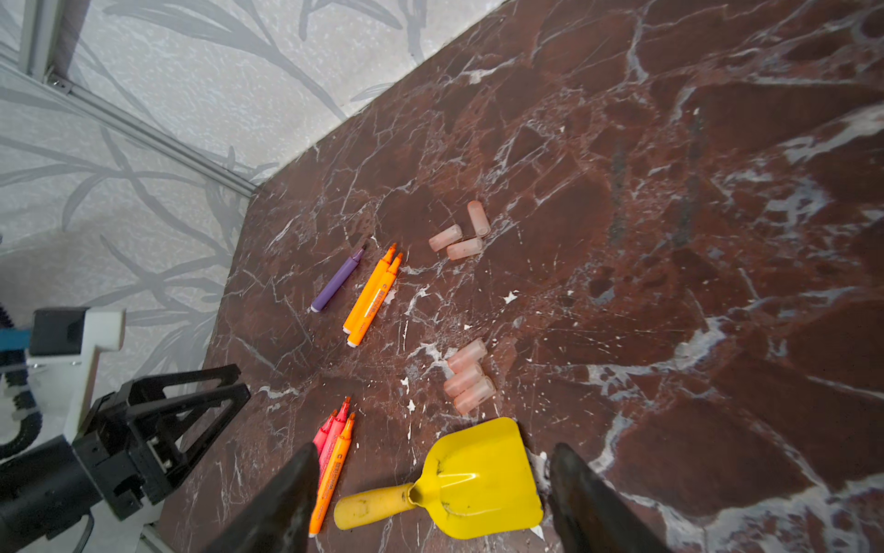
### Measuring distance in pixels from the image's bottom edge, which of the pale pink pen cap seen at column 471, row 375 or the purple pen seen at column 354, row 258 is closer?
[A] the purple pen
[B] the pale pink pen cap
[B]

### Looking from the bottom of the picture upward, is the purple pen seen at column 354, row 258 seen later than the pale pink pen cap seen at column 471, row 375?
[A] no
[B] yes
[B]

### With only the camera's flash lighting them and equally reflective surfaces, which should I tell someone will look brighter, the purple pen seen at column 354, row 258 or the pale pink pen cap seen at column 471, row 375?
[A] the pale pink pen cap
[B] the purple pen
[A]

